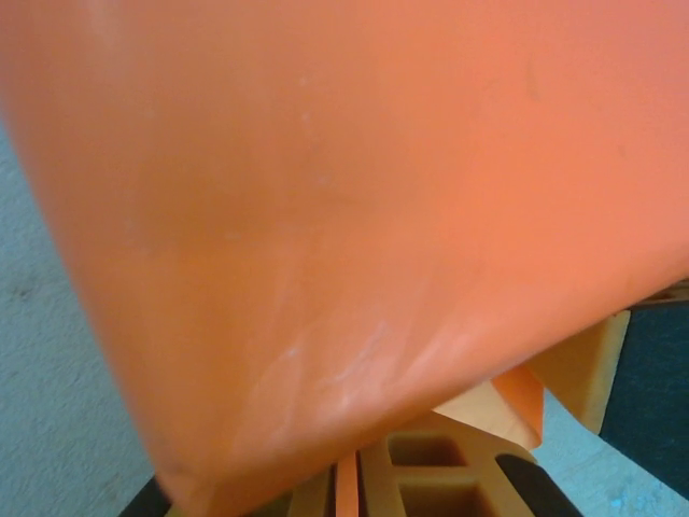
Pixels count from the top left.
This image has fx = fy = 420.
**Question:** Does the camera see pixel <577, 338> from a shorter distance than pixel <30, 248>? Return JSON.
**Answer:** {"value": false}

**Question:** How far away does pixel <571, 480> sit from the point where this was shot in centimetres? Return JSON.
**Answer:** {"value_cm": 15.4}

**Question:** depth check: pixel <542, 386> beyond pixel <25, 221>? Return JSON.
**Answer:** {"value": true}

**Question:** So is pixel <657, 456> further from the camera than 20 centimeters, would you say? Return JSON.
**Answer:** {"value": false}

**Question:** Please report the distance between the lens and pixel <655, 313>. Measure in centimetres. Return JSON.
**Answer:** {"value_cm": 10.4}

**Question:** Measure the straight-line distance from pixel <577, 338> to pixel <571, 480>. Measure in centimetres. Return JSON.
**Answer:** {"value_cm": 7.3}

**Question:** Any idea how far pixel <542, 386> is from pixel <30, 248> in centimetres? Return JSON.
**Answer:** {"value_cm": 15.0}

